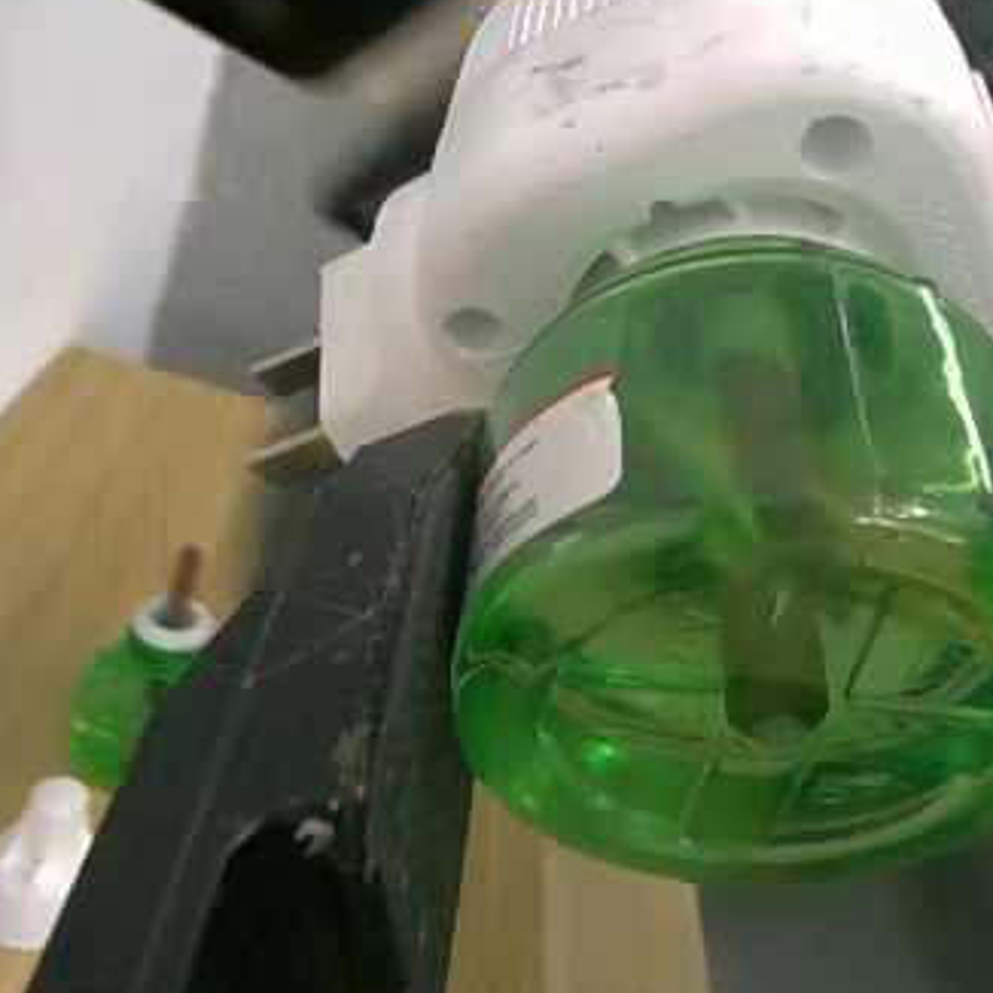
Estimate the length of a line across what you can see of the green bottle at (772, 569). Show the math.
Actual span: about 4.5 cm
Endpoints: (752, 243), (792, 875)
Span in pixels = sqrt((792 - 752)^2 + (875 - 243)^2) = 633 px
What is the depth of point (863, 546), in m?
0.068
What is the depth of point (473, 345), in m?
0.107
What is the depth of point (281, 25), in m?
0.175
